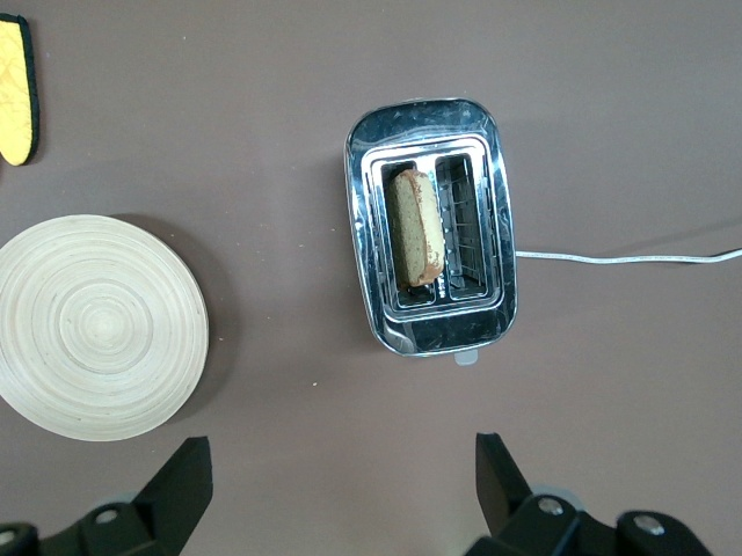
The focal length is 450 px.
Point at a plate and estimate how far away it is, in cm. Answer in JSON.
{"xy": [104, 321], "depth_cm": 60.3}
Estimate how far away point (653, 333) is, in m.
0.639
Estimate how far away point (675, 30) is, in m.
0.588
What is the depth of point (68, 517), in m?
0.661
